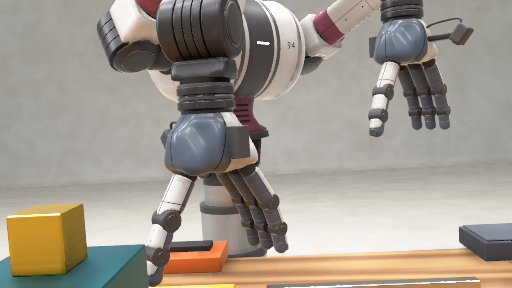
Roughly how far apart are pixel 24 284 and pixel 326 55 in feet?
3.259

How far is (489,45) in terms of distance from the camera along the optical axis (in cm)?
772.2

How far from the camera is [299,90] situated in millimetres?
7929

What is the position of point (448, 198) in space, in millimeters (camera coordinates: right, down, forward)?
(2157, 611, 5224)

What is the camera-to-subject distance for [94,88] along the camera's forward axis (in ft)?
26.578

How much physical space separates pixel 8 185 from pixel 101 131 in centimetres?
196.3

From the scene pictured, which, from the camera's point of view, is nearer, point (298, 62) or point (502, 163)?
point (298, 62)

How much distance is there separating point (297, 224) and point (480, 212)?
69.73 inches

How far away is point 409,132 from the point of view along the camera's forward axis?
25.875 feet

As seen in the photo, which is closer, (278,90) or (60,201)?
(278,90)

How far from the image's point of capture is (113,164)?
26.834 ft

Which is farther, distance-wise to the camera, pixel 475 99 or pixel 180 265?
pixel 475 99

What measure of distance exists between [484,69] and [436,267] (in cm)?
804.9

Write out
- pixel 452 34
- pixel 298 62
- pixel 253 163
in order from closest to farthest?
pixel 253 163 → pixel 452 34 → pixel 298 62

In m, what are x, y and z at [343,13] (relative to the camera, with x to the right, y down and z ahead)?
(0.198, -0.295, 1.055)

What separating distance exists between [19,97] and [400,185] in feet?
21.428

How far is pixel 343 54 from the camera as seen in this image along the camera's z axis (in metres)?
7.850

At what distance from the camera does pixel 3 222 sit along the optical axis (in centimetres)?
534.5

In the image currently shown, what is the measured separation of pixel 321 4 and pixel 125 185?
14.647ft

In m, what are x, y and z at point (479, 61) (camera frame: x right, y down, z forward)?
(3.715, -1.371, 7.748)

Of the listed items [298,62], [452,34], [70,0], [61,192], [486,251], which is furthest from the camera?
[70,0]

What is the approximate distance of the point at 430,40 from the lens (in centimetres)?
64.5

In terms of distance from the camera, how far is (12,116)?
820.8 centimetres
